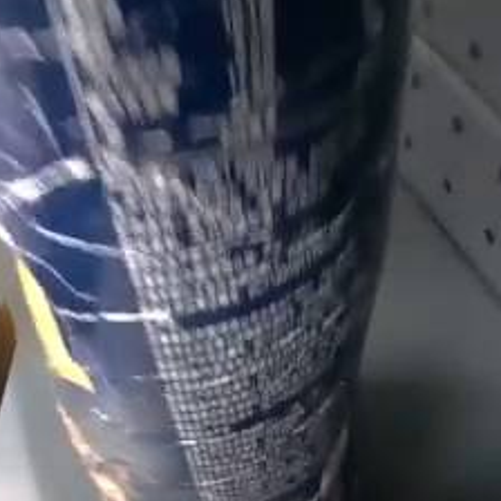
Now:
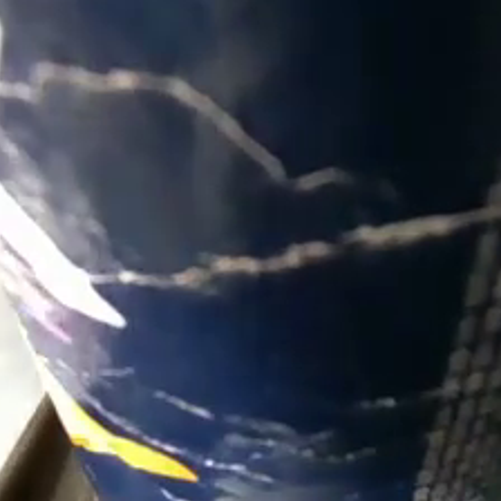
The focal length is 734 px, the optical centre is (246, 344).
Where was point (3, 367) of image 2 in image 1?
out of view
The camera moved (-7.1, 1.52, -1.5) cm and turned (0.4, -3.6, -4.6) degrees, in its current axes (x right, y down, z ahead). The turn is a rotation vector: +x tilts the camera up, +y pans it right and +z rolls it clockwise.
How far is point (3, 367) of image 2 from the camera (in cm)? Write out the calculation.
In image 1: out of view, so can't triangulate
Estimated depth ≈ 25.7 cm
